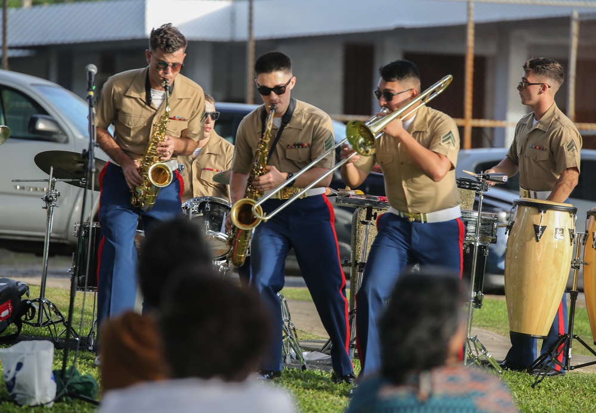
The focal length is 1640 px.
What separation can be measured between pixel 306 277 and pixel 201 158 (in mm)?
4359

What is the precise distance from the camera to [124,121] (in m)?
10.6

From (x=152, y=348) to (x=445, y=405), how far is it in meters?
1.33

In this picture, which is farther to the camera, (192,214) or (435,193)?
(192,214)

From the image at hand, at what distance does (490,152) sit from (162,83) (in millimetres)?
9119

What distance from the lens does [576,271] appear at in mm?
12039

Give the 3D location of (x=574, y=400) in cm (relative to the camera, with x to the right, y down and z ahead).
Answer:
(177, 124, 1049)

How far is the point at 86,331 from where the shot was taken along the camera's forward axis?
12922mm

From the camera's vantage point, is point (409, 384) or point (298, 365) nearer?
point (409, 384)

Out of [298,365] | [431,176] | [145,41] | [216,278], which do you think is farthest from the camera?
[145,41]

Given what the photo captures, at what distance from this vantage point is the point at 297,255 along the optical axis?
10.2 metres

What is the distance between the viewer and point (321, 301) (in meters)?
10.1

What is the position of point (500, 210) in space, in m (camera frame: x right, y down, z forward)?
(2.24, 0.04, 18.17)

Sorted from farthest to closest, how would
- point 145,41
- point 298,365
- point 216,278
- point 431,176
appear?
point 145,41, point 298,365, point 431,176, point 216,278

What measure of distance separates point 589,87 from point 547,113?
22629mm

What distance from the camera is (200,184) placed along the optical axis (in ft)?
46.8

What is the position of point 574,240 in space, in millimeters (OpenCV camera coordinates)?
(2014, 247, 11937)

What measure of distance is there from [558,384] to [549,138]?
1848mm

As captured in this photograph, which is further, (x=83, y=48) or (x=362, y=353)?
(x=83, y=48)

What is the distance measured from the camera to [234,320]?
4.22 metres

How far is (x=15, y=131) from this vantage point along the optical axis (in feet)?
60.2

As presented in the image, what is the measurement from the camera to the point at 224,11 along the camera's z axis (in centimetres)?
2881

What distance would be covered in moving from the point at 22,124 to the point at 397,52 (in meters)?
15.4
